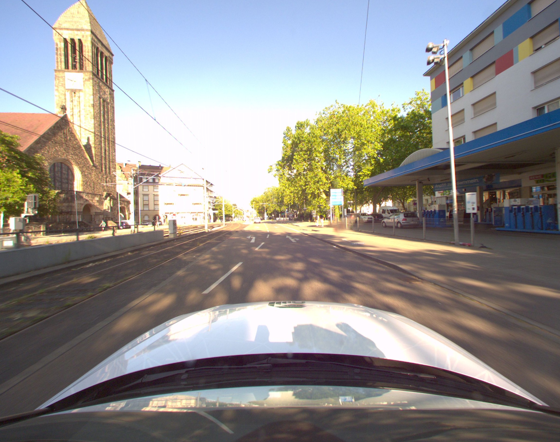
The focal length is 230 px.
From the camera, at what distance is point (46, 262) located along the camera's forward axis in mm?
6988

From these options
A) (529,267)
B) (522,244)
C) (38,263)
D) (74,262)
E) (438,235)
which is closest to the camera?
(529,267)

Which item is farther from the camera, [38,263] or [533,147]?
[533,147]

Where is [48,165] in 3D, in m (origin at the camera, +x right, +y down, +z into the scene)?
(-37.79, -8.96, 37.70)

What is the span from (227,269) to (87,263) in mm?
5132

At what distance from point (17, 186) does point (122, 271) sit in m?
25.4

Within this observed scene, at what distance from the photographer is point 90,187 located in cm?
4653

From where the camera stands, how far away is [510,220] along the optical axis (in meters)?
13.4

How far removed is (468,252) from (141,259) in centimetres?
1095

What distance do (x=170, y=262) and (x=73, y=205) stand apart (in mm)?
42857

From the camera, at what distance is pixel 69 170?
4201 centimetres

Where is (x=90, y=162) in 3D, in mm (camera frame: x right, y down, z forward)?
(-38319, -11804, 46367)

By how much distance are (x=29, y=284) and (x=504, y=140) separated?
17.3m

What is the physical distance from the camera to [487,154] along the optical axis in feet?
40.9

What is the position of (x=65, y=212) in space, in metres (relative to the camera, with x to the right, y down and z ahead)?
(-34.83, -1.32, 37.62)

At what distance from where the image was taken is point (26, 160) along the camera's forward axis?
2805 centimetres

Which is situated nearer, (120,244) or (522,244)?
(522,244)

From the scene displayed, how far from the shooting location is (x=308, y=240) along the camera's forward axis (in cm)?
1390

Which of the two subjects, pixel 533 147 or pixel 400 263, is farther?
pixel 533 147

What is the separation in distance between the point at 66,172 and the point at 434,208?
57.2 meters

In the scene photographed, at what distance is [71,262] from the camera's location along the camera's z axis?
7310mm

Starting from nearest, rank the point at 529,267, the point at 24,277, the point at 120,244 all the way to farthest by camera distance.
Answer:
the point at 529,267
the point at 24,277
the point at 120,244

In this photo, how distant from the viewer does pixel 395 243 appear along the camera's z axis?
33.4 ft
